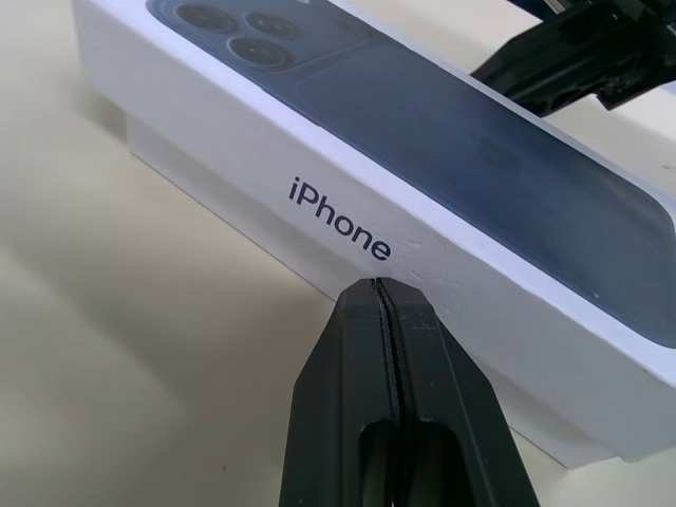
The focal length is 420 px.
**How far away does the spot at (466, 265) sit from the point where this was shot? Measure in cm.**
about 8.4cm

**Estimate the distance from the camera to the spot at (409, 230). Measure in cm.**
about 8.7cm

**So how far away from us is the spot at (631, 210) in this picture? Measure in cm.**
about 12.2cm

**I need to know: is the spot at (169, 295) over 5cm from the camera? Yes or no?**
yes

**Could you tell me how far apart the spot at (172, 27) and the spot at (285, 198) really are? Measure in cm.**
about 5.1cm

